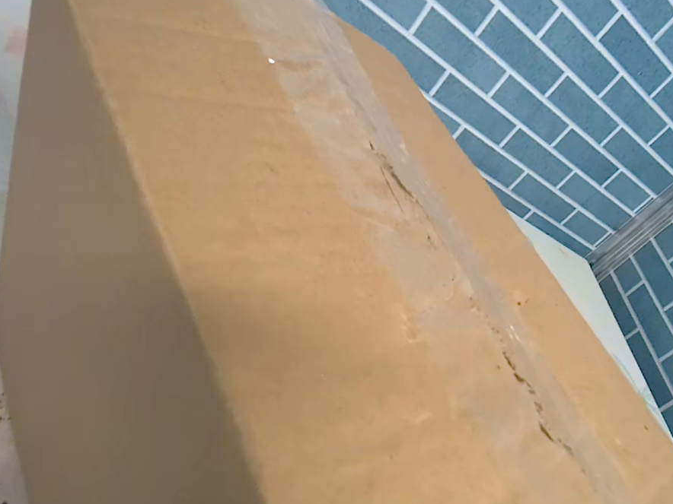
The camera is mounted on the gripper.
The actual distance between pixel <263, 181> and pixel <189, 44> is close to 49 millimeters.
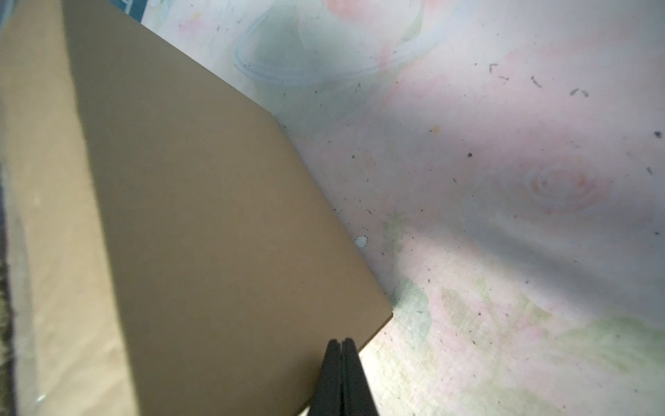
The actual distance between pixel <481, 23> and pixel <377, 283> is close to 212 millimeters.
